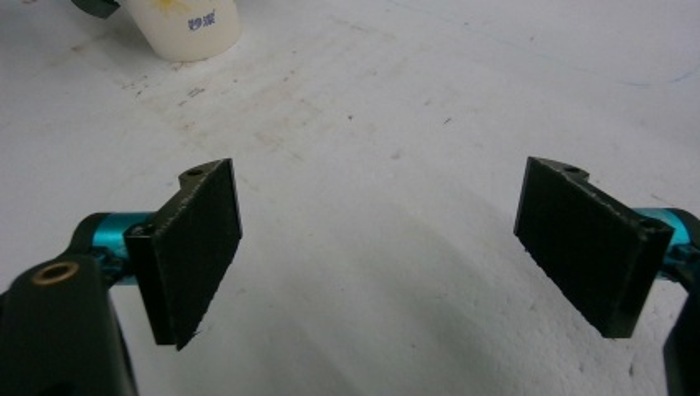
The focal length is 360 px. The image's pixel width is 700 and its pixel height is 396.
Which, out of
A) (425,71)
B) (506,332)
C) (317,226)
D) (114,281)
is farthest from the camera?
(425,71)

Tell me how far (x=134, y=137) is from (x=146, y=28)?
66mm

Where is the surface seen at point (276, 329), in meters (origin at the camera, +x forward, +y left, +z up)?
(0.113, 0.023, -0.042)

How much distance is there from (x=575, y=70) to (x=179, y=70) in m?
0.211

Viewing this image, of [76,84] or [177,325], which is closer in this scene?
[177,325]

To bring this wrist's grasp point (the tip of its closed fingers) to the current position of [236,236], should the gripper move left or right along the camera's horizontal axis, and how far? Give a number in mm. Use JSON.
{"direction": "left", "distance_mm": 41}

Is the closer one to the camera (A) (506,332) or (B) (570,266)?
(B) (570,266)

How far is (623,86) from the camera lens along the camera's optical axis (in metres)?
0.174

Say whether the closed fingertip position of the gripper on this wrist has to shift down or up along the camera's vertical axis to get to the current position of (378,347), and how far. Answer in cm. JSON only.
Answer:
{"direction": "down", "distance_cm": 3.9}

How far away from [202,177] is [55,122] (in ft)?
0.474

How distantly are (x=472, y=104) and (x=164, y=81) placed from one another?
0.161m

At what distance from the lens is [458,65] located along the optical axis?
0.621 feet

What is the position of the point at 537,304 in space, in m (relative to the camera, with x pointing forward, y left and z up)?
(0.114, -0.060, -0.034)

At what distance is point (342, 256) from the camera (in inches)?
4.99

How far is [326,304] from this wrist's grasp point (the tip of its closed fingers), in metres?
0.033

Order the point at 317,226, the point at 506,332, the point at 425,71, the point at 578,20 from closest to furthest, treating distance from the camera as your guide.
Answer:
1. the point at 506,332
2. the point at 317,226
3. the point at 425,71
4. the point at 578,20

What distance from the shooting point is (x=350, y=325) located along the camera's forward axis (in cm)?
11.3

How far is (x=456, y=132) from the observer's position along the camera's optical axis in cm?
16.0

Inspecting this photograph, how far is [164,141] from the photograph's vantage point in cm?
16.5

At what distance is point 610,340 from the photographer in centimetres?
10.7

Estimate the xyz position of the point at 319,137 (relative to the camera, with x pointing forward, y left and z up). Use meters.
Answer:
(0.161, 0.014, 0.027)

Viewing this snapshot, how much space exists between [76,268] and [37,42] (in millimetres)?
244

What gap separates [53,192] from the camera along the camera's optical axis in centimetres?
14.9

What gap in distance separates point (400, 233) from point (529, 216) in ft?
0.148

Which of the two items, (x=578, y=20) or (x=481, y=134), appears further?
(x=578, y=20)

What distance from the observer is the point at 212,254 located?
87 millimetres

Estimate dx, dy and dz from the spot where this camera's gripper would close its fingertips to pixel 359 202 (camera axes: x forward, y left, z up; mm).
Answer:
(28, 5, 5)
